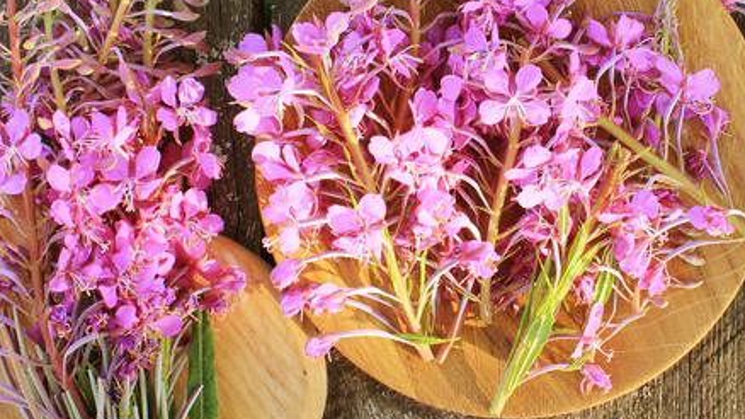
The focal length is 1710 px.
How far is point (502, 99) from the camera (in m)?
0.686
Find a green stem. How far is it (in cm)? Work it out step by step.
Location: (495, 212)
Edges: (482, 319), (514, 118)
Size in the image = sqrt((514 - 482)^2 + (319 - 118)^2) = 204 px
True size: about 8.5 cm
Depth = focal length * true size / size in the image = 1710 * 8.5 / 204 = 71.2 cm
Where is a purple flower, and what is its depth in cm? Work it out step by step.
Location: (266, 94)
Edges: (235, 125), (295, 67)
Size in the image = sqrt((295 - 235)^2 + (125 - 67)^2) = 83 px
True size: about 3.4 cm
Depth = focal length * true size / size in the image = 1710 * 3.4 / 83 = 70.0 cm
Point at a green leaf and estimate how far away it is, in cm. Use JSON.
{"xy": [203, 382], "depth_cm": 73.6}
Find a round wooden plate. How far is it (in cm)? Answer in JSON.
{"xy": [737, 152], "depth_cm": 75.6}
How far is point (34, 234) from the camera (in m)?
0.700
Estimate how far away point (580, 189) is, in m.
0.698
